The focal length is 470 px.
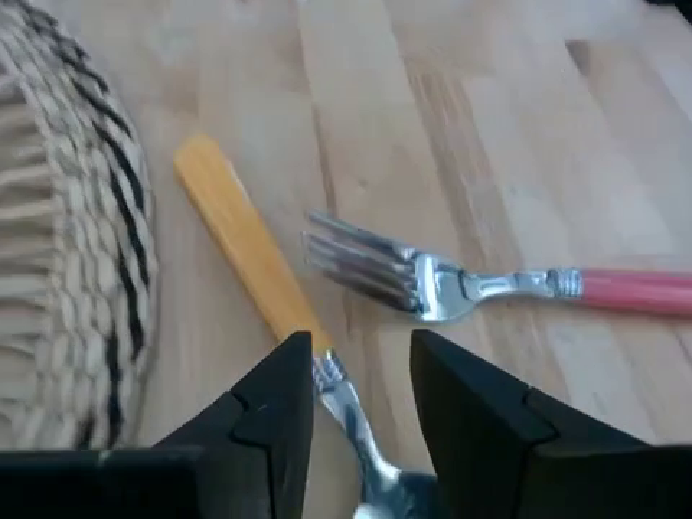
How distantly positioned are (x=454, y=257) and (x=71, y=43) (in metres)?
0.18

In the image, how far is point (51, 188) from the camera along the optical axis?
0.492ft

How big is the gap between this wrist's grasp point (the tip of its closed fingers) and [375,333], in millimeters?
43

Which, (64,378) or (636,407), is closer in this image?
(64,378)

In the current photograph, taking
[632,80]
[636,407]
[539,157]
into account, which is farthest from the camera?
[632,80]

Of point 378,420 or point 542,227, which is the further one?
point 542,227

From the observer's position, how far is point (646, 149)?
225 millimetres

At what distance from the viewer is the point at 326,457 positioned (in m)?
0.13

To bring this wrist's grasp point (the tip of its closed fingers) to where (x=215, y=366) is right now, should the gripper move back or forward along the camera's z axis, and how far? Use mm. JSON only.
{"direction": "forward", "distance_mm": 27}

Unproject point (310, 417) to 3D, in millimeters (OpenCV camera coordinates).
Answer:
(-7, 32, 94)

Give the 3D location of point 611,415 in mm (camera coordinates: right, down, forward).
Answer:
(85, 50, 153)

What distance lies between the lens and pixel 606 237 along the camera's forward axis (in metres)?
0.19

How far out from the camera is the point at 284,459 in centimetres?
6.6

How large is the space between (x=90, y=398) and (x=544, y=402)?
0.369 ft

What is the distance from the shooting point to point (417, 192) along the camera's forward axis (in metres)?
0.19

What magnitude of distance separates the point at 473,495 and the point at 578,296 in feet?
0.36

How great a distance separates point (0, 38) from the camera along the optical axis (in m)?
0.18

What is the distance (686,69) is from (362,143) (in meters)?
0.20

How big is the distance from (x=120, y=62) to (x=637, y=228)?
0.742ft

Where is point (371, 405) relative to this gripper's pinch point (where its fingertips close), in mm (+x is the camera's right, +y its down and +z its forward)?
(5, 23, 30)

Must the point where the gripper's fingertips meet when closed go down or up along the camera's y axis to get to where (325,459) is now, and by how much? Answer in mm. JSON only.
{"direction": "down", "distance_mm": 36}

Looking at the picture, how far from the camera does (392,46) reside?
9.09 inches

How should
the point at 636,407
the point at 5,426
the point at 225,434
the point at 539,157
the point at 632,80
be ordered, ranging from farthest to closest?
the point at 632,80 → the point at 539,157 → the point at 636,407 → the point at 5,426 → the point at 225,434

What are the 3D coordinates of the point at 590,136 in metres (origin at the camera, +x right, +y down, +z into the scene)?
(0.112, -0.057, 0.222)

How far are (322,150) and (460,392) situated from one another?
0.13 metres

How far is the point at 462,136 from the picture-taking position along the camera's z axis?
20.7 cm
